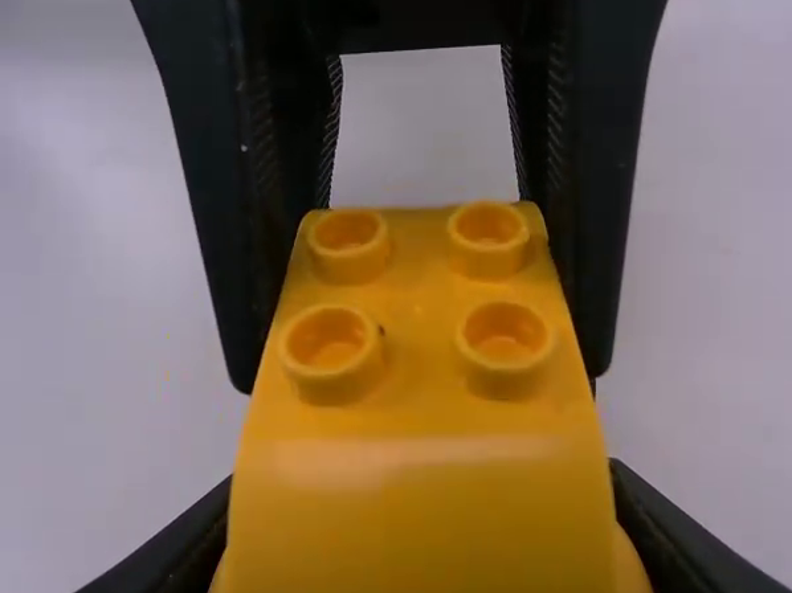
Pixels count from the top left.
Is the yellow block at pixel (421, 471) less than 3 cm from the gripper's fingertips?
no
